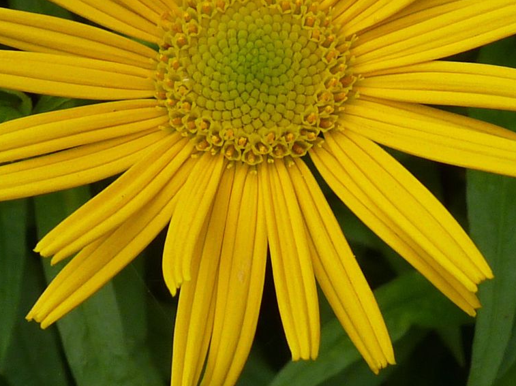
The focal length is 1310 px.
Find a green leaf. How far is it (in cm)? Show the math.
Position in the image: (3, 267)
Opposite edges: (1, 366), (5, 203)
Size in pixels = √((5 − 1)² + (366 − 203)²) = 163 px
Actual size ≈ 1.4 cm
Depth = focal length × actual size ÷ size in pixels = 1310 × 1.4 ÷ 163 = 11.3 cm
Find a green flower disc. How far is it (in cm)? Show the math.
Position in the image: (253, 71)
Opposite edges: (159, 52), (350, 92)
Size in pixels = √((350 − 159)² + (92 − 52)²) = 195 px
Actual size ≈ 1.7 cm
Depth = focal length × actual size ÷ size in pixels = 1310 × 1.7 ÷ 195 = 11.4 cm
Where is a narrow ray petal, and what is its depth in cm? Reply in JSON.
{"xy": [459, 140], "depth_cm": 10.3}
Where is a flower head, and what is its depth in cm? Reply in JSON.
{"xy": [253, 58], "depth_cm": 11.6}
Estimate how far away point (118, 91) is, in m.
0.11
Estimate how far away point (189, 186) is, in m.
0.11
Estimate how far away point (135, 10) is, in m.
0.11
